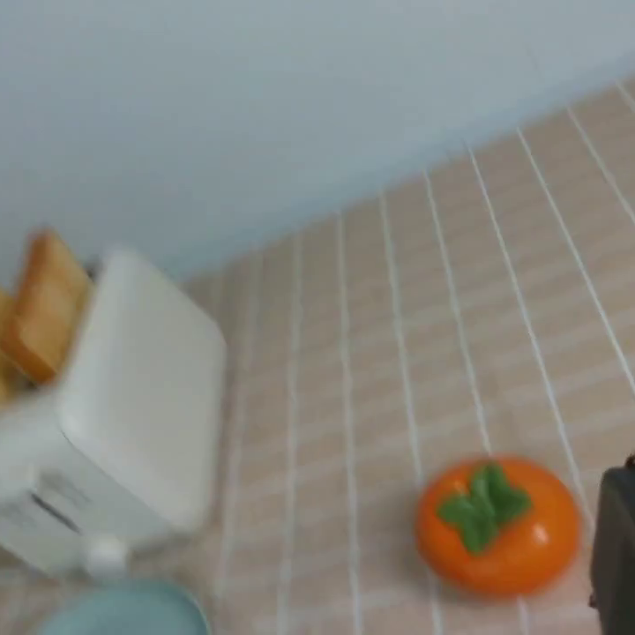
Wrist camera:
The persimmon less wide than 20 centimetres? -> yes
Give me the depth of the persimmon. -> 40.5 centimetres
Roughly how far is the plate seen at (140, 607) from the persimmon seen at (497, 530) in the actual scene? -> 26.2 centimetres
